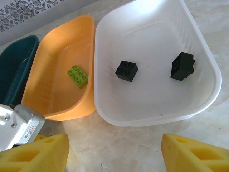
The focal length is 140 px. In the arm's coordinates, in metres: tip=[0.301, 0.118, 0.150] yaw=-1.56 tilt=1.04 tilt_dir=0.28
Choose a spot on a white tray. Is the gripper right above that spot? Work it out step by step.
White tray: pixel (202, 60)
Where the gripper would land: (154, 155)
Error right in the picture ≈ 0.088 m
Error up in the picture ≈ 0.107 m
Picture right, in the arm's axes = (cos(yaw), sin(yaw)) = (cos(-1.56), sin(-1.56)) = (0.011, -1.000)
Picture up, in the arm's axes = (-sin(yaw), cos(yaw)) = (1.000, 0.011)
Move = error right × picture right + error up × picture up = 0.088 × (0.011, -1.000) + 0.107 × (1.000, 0.011) = (0.108, -0.087) m
Goal = tip + move = (0.301, 0.118) + (0.108, -0.087) = (0.409, 0.031) m
Distance to move = √(0.108² + (-0.087)²) = 0.139 m
Lined up (within 0.02 m)? 0.139 ≥ 0.02, so no
